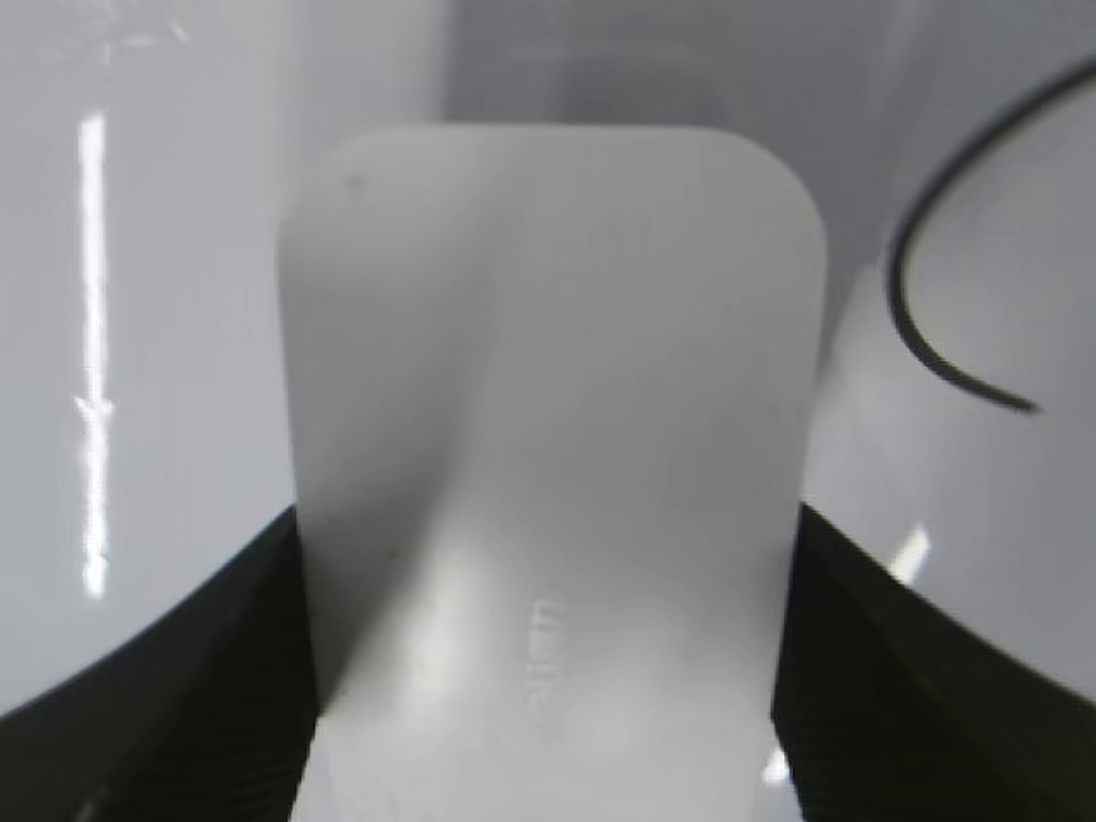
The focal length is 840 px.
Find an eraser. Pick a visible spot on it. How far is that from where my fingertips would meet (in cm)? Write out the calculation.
Where the fingertips would meet: pixel (543, 556), depth ~ 12.1 cm
Eraser: pixel (548, 394), depth ~ 9.5 cm
Ahead = object depth - fingertip depth = 9.5 - 12.1 = -2.6 cm
Right of the fingertips ~ 0.1 cm
Down from the fingertips ~ -2.4 cm
Total distance = sqrt(ahead**2 + right**2 + down**2) = sqrt((-2.6)**2 + 0.1**2 + (-2.4)**2) = 3.5 cm
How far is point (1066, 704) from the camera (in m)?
0.072
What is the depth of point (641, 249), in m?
0.091
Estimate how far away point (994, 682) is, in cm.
7.5
